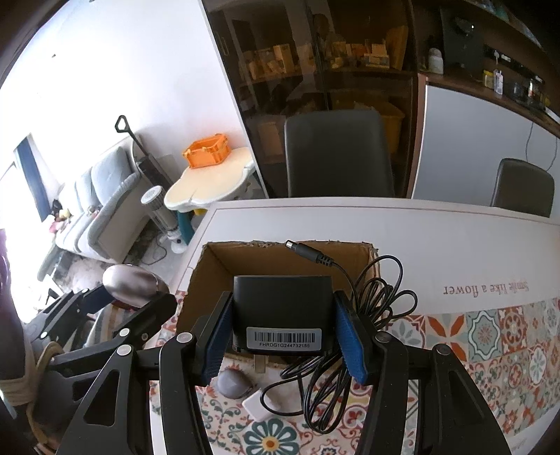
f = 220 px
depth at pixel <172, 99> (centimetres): 116.3
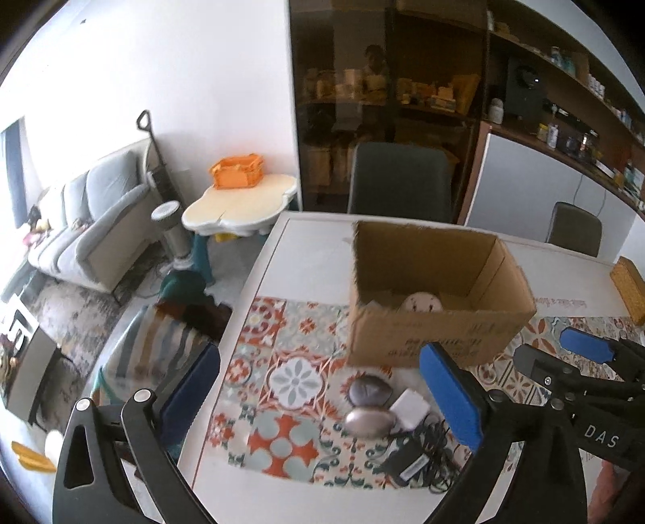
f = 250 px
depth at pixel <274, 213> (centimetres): 110.9
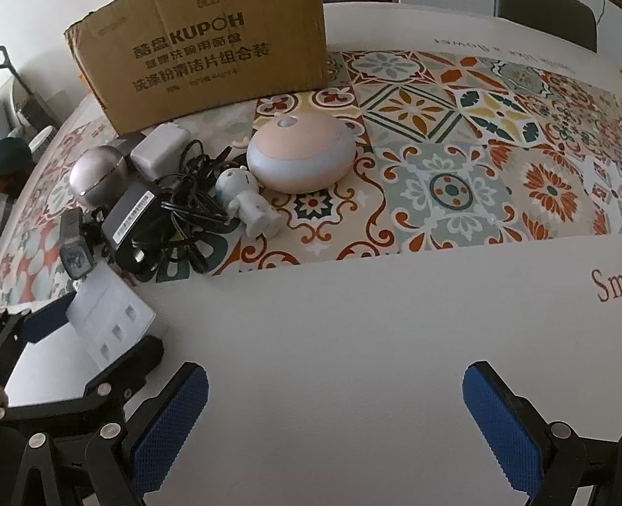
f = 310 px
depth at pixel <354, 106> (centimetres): 24.2
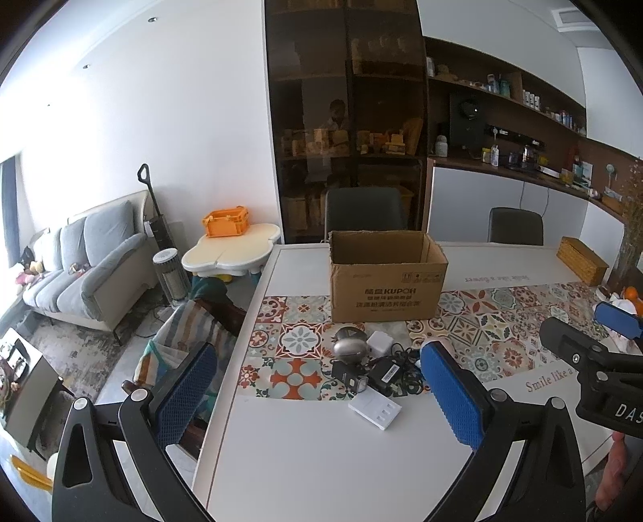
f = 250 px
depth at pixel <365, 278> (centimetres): 44.5
